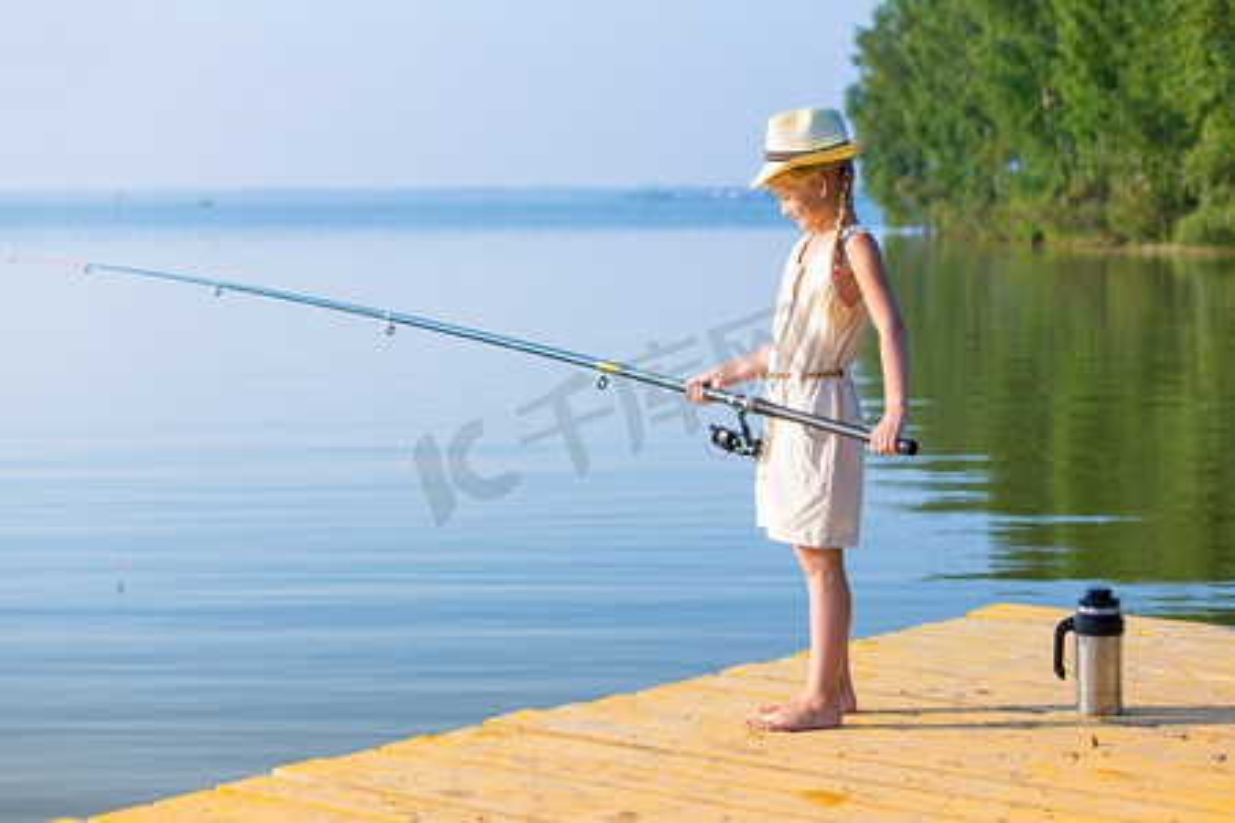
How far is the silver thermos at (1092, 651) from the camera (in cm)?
1062.9
